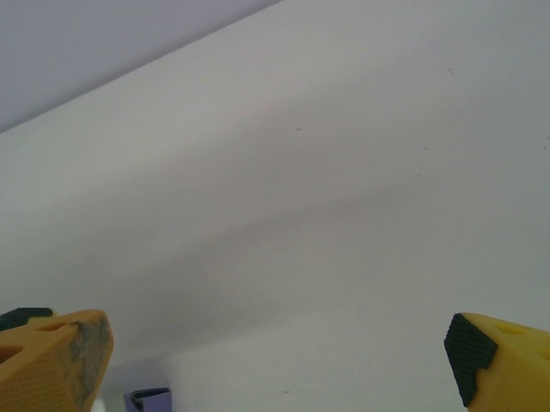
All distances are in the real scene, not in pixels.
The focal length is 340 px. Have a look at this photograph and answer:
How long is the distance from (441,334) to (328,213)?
127mm

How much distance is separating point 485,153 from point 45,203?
20.09 inches

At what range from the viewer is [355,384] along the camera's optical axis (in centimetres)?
23.6

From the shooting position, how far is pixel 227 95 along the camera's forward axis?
412 mm

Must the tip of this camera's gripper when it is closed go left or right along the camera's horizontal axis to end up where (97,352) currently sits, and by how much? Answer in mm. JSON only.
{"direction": "left", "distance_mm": 49}

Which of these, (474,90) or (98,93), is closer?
(474,90)

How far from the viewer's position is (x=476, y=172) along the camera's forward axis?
0.272 m

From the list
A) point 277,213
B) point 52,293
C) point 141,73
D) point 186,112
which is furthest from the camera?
point 141,73

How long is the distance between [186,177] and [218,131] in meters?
0.065

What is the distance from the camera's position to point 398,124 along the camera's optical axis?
316mm

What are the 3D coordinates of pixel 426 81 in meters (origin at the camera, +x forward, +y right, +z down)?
(0.325, 0.146, -0.122)

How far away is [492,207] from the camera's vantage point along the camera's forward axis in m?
0.256

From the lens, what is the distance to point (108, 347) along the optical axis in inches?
3.74

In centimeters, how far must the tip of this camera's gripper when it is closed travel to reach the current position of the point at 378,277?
18.7

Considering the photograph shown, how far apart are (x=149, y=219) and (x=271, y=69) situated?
0.747 feet

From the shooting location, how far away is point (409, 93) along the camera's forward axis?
12.83 inches

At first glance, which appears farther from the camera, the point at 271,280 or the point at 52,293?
the point at 52,293

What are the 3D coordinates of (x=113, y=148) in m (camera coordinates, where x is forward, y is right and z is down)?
(0.443, -0.217, -0.077)

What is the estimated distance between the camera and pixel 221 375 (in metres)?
0.270

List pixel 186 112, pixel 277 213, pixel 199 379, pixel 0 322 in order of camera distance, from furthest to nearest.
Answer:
1. pixel 186 112
2. pixel 277 213
3. pixel 199 379
4. pixel 0 322

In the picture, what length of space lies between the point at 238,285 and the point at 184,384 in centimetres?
9.1

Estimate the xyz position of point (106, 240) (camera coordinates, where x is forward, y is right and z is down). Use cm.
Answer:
(37.6, -19.2, 4.0)

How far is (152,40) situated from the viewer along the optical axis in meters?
0.492

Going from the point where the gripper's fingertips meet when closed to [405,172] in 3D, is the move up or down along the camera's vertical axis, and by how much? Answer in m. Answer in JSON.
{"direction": "up", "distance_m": 0.065}

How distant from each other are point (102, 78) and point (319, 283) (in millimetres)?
478

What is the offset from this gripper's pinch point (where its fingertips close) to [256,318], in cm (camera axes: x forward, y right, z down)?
(18.7, -1.8, 5.9)

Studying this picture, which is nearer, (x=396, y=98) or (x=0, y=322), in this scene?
(x=0, y=322)
